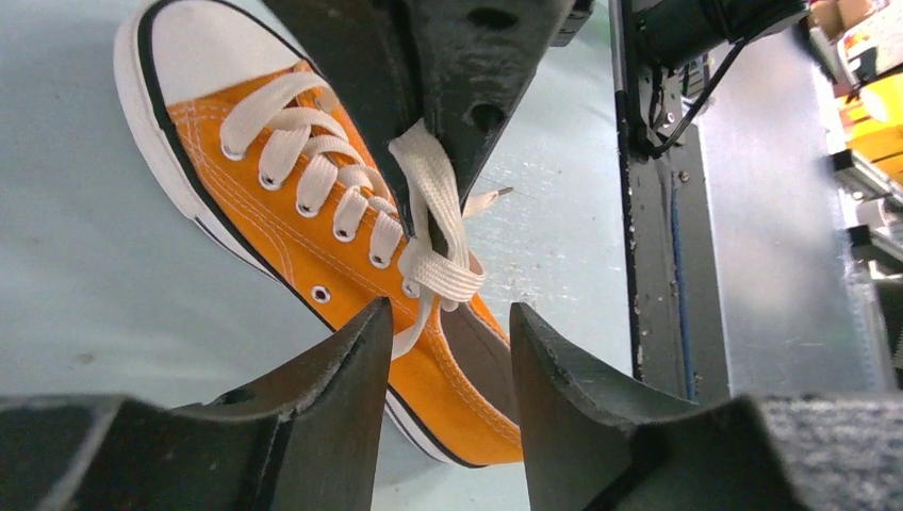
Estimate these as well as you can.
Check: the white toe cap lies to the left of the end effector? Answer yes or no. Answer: Yes.
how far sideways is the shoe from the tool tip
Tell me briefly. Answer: Close to 7.4 cm left.
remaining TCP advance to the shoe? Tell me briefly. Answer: Around 6.1 cm forward.
